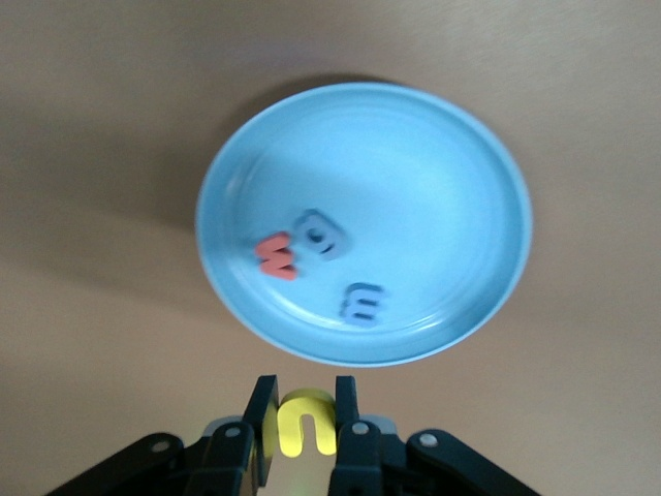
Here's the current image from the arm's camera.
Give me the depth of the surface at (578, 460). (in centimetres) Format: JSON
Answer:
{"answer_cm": 37.7}
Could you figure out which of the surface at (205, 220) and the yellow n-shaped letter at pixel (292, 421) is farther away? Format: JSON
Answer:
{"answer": "surface at (205, 220)"}
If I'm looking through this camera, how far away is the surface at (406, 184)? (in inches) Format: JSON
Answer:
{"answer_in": 9.3}
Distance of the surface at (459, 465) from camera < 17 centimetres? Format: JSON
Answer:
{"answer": true}
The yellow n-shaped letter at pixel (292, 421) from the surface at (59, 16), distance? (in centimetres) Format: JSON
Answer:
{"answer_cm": 23.3}
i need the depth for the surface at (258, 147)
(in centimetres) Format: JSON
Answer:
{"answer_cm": 22.2}
